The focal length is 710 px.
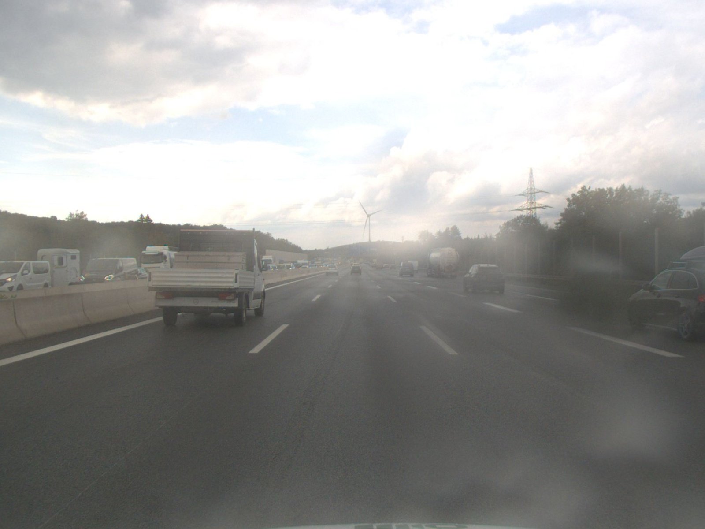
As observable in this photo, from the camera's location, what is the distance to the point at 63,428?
6.56 m

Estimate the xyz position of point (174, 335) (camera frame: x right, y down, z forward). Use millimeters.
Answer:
(-3718, 1414, 14992)

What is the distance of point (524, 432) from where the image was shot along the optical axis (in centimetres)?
639

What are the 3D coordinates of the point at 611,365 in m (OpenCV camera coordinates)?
(4.00, 1.48, 10.89)

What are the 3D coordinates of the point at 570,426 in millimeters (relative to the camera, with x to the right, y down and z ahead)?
(2042, 1443, 6616)

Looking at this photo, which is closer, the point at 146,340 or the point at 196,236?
the point at 146,340

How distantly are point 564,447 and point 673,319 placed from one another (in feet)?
36.3

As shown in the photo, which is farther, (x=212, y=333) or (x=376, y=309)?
(x=376, y=309)

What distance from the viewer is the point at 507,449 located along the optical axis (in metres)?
5.79

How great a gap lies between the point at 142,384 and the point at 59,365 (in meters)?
2.29

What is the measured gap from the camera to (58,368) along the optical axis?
407 inches

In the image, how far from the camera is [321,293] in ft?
119

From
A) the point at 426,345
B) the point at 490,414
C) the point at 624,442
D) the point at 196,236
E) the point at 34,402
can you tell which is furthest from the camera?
the point at 196,236

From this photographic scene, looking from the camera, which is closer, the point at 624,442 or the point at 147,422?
the point at 624,442

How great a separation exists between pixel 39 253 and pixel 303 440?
4126cm

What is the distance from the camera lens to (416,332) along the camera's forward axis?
1612cm

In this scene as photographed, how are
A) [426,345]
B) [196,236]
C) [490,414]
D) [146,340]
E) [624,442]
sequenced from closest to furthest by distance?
[624,442] → [490,414] → [426,345] → [146,340] → [196,236]

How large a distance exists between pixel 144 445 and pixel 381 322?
13.3 m

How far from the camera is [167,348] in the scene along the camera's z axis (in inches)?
499

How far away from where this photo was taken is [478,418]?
699 cm

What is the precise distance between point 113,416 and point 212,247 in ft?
34.7

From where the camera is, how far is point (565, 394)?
828cm

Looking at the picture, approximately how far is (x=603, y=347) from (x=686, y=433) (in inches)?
283
